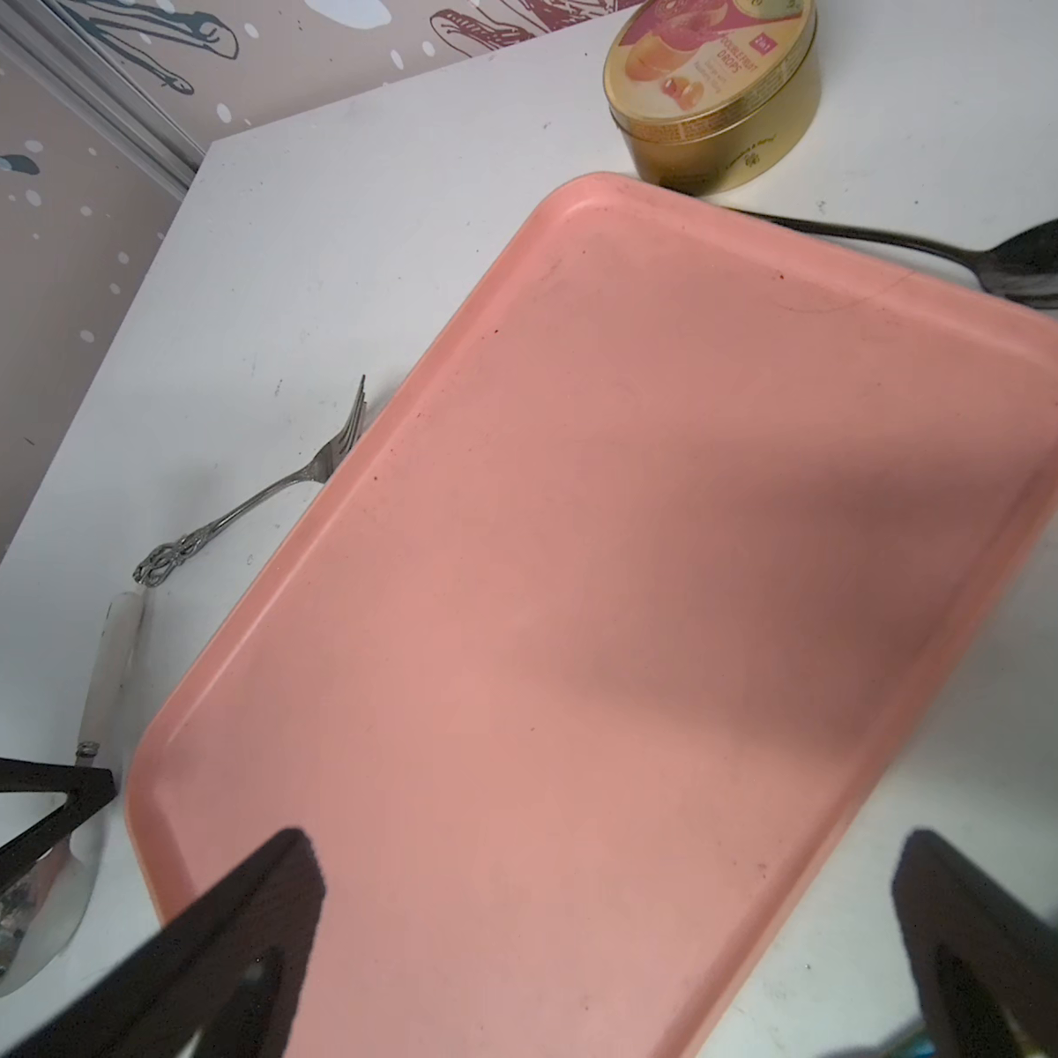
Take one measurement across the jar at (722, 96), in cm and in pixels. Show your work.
Actual size ≈ 9.8 cm
Edge pixels: (607, 96), (817, 96)
Apparent size = 817 - 607 = 210 px
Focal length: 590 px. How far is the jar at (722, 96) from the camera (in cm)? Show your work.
Distance from the camera = focal length × actual size / apparent size = 590 × 9.8 / 210 = 27.5 cm
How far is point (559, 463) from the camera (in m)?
0.272
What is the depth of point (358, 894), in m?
0.235
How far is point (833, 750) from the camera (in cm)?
18.9
